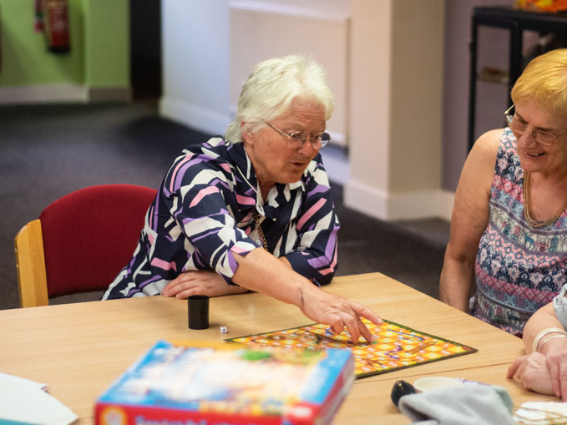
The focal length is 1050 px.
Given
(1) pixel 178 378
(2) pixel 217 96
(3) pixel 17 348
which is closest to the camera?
(1) pixel 178 378

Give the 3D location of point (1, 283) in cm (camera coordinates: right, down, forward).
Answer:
(-133, 34, 490)

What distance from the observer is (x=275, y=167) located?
241 cm

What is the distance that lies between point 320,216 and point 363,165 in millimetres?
3844

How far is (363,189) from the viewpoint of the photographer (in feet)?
21.0

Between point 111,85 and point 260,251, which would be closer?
point 260,251

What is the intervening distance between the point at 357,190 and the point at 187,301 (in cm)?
419

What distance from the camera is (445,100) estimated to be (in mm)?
6177

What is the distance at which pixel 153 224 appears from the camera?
2474mm

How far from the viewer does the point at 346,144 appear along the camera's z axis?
6.79 metres

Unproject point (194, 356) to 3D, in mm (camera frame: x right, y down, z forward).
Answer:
(-112, 183, 1328)

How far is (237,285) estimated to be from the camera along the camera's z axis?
239 centimetres

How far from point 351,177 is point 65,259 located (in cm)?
400

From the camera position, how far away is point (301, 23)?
716 cm

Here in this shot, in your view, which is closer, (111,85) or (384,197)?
(384,197)

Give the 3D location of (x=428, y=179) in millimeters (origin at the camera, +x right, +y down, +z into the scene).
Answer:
(864, -194, 6288)

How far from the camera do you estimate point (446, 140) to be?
6.22 m

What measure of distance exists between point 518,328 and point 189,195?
0.87 m

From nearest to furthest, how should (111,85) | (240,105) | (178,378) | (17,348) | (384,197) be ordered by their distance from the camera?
(178,378) → (17,348) → (240,105) → (384,197) → (111,85)

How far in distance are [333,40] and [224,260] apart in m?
4.71

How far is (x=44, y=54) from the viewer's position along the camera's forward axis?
10.4 m

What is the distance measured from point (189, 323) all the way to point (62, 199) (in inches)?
26.2
